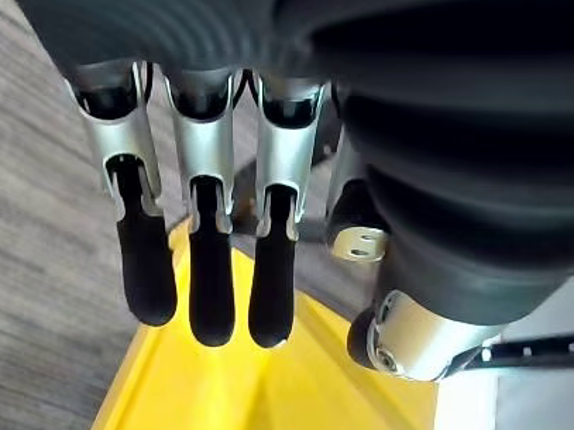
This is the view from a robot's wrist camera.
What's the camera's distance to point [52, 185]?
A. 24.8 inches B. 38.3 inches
A
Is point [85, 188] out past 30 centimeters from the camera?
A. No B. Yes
B
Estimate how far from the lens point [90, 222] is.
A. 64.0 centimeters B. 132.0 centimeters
A
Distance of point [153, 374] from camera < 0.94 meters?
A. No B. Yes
B
